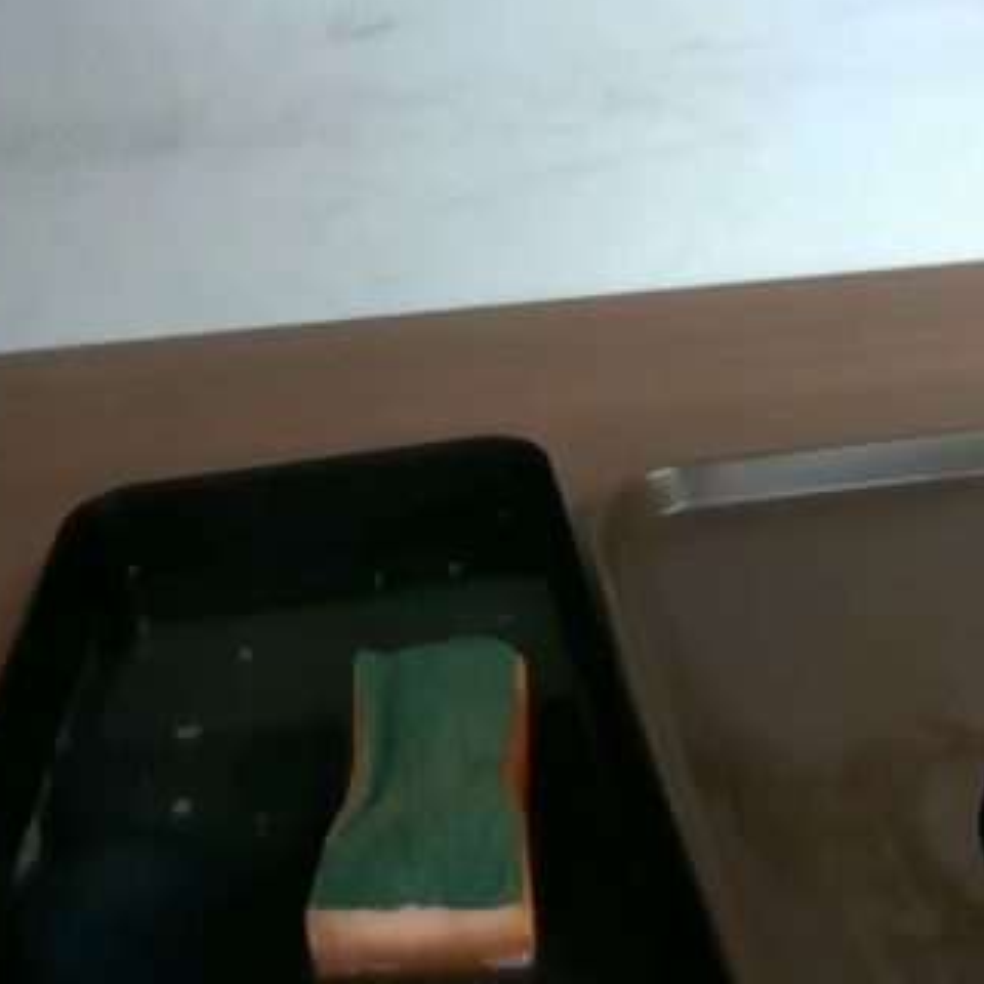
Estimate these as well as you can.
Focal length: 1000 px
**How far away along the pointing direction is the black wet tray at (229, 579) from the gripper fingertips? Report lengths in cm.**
Estimated 26 cm.

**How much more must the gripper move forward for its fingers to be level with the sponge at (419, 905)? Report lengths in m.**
That'd be 0.09 m.

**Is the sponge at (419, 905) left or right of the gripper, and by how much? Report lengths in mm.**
19 mm to the left, roughly.

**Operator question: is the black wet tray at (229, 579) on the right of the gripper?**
No.

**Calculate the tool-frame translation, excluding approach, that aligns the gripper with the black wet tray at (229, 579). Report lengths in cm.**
It's 11 cm to the left and 15 cm down.

